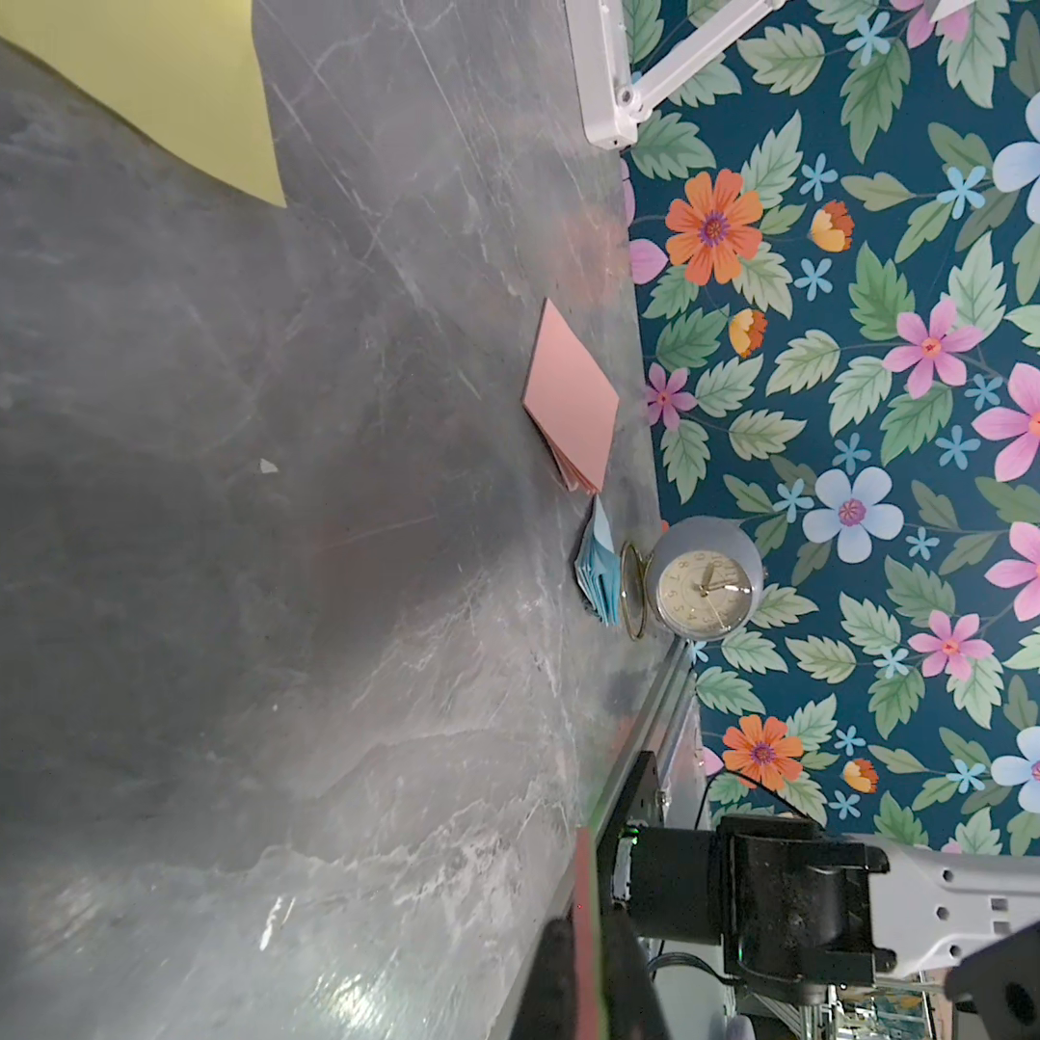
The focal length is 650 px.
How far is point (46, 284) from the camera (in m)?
0.12
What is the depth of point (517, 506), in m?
0.32
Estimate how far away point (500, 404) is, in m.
0.31
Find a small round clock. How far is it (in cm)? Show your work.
Location: (699, 575)
Endpoints: (662, 621), (746, 535)
Size in the image = sqrt((746 - 662)**2 + (621 - 535)**2) = 120 px
True size ~ 8.7 cm
Distance = focal length * true size / size in the image = 650 * 8.7 / 120 = 47.1 cm
